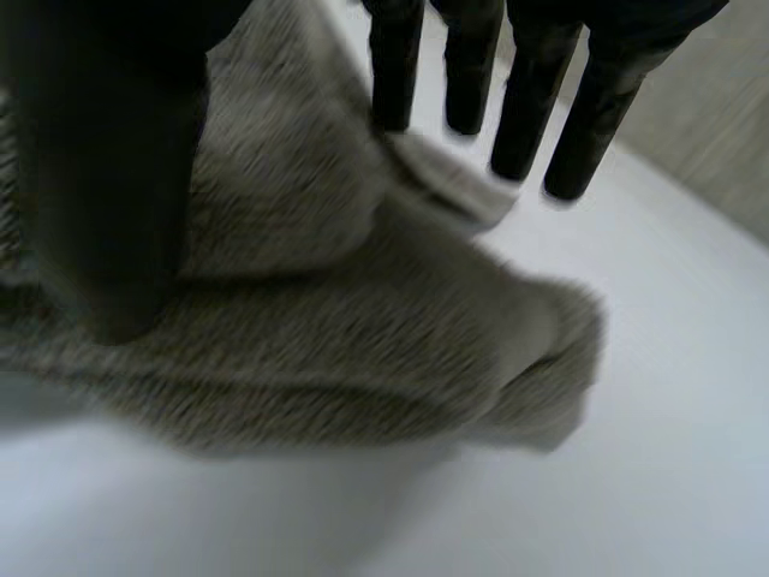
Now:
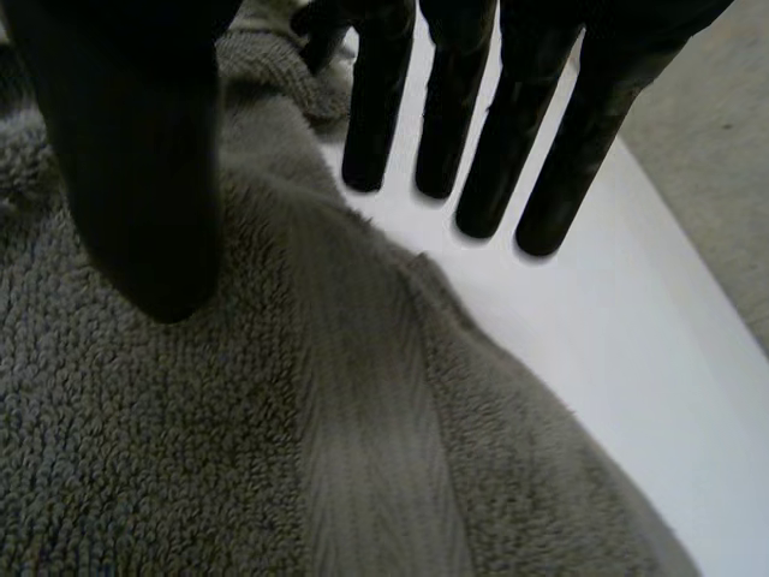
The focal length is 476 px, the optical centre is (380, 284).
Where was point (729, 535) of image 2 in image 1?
[742, 345]
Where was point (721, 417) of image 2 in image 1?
[696, 262]
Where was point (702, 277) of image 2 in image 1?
[630, 159]
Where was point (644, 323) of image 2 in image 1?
[607, 211]
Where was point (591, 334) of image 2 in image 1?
[574, 234]
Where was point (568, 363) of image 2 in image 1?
[569, 262]
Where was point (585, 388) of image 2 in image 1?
[591, 276]
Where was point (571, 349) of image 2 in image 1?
[565, 250]
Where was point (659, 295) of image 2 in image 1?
[606, 185]
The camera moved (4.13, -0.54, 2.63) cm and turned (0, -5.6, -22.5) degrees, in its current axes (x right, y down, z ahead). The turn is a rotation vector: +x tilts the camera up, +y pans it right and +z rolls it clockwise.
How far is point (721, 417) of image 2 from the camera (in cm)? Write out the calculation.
In image 1: (696, 262)
Lens distortion: small
With the camera's turn undone = (696, 262) rotated by (0, 5.6, 22.5) degrees = (750, 401)
Shift in x = 750 - 721 = 29 px
Pixels from centre = 750 - 380 = 370 px
Depth = (focal length * move right - pixels from centre * move ahead) / shift = (476 * 4.13 - 370 * 2.63) / 29 = (1965.88 - 973.1) / 29 = 992.78 / 29 = 34.2 cm
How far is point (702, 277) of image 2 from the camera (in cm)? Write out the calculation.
In image 1: (630, 159)
Lens distortion: small
With the camera's turn undone = (630, 159) rotated by (0, 5.6, 22.5) degrees = (723, 272)
Shift in x = 723 - 702 = 21 px
Pixels from centre = 723 - 380 = 343 px
Depth = (focal length * move right - pixels from centre * move ahead) / shift = (476 * 4.13 - 343 * 2.63) / 21 = (1965.88 - 902.09) / 21 = 1063.79 / 21 = 50.7 cm
